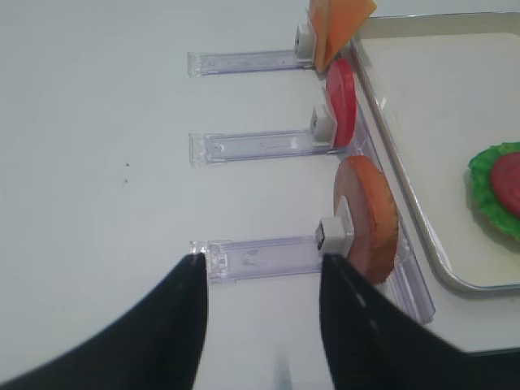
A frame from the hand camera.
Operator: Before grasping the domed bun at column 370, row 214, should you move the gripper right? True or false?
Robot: True
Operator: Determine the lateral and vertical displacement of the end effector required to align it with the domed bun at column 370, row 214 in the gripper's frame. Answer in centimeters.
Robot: 7.1 centimetres right and 4.7 centimetres down
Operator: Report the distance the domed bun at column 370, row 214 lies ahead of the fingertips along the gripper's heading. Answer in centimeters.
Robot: 12.9 centimetres
